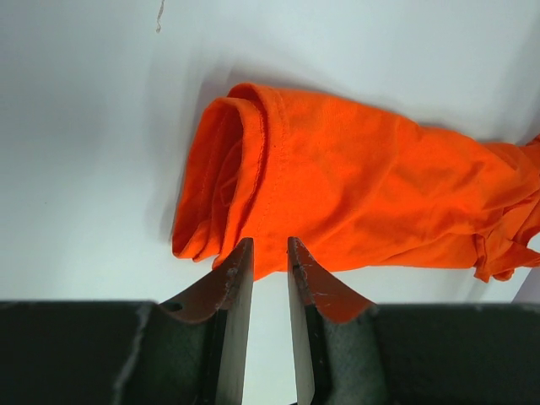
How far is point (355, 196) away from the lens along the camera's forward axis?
10.01 inches

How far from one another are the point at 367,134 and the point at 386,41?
0.063 m

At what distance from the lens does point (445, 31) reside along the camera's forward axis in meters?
0.257

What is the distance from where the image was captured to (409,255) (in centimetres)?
34.5

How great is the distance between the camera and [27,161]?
0.151 metres

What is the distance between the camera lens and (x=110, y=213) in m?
0.183

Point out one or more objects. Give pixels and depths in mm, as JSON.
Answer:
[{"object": "stitched hem", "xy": [253, 143], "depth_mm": 189}]

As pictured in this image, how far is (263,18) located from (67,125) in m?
0.113

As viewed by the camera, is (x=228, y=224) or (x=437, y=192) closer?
(x=228, y=224)

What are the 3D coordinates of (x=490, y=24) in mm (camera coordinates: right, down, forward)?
(186, -145, 283)

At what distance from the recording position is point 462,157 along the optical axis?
0.327 metres

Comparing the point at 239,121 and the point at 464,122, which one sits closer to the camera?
the point at 239,121

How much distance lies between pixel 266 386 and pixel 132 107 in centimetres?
28.5

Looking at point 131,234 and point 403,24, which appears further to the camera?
point 403,24

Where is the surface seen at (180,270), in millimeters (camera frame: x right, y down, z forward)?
(-60, 49, 224)

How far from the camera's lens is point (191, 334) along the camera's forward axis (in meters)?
0.046

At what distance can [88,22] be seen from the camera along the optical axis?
143mm

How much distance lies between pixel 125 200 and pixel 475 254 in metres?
0.428
